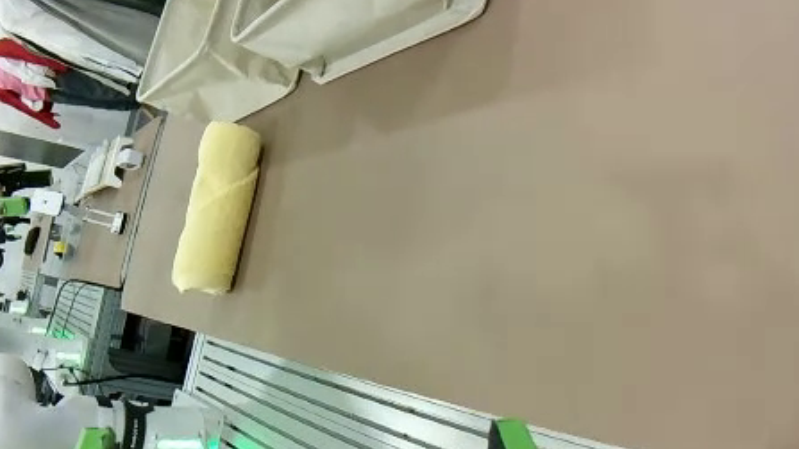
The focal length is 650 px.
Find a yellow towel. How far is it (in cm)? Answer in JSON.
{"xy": [222, 194], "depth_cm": 78.7}
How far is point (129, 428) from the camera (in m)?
1.018
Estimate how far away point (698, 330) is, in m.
0.306
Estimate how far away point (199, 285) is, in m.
0.778
